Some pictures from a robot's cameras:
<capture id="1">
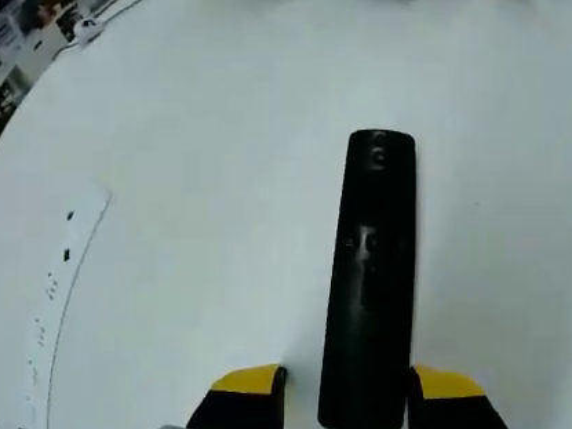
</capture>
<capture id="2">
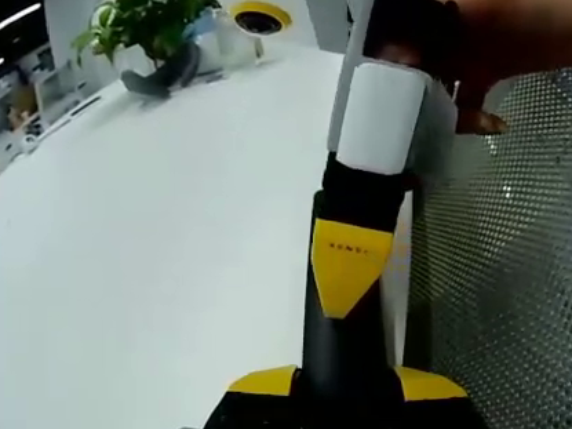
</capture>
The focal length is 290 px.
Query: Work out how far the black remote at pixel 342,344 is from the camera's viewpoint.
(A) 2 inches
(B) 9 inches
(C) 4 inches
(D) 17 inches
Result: (C) 4 inches
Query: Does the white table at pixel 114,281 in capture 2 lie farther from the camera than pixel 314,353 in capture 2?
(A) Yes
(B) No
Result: (A) Yes
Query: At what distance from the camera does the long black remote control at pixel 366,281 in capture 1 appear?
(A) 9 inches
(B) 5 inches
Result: (B) 5 inches
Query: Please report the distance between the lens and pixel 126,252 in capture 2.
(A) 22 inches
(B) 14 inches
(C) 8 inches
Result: (C) 8 inches
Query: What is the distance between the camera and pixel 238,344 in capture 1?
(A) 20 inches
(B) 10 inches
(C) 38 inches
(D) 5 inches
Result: (D) 5 inches
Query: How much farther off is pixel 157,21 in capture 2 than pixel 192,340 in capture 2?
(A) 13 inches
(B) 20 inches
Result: (A) 13 inches
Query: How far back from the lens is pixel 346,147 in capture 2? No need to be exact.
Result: 3 inches.
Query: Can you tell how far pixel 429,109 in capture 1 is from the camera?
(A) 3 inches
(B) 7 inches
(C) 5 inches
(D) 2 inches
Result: (B) 7 inches
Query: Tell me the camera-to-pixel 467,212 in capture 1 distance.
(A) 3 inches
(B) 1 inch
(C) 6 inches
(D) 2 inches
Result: (C) 6 inches
